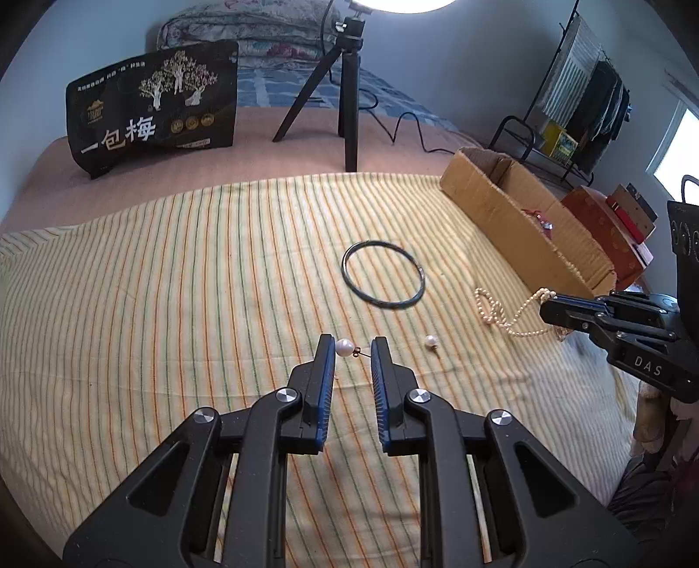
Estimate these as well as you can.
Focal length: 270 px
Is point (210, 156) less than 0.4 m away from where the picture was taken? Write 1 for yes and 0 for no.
1

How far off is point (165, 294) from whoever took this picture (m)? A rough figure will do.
0.16

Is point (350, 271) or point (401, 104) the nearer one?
point (350, 271)

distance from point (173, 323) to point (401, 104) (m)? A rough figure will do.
0.84

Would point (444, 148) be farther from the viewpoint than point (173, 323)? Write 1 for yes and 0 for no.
1

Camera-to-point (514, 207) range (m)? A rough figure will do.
0.23

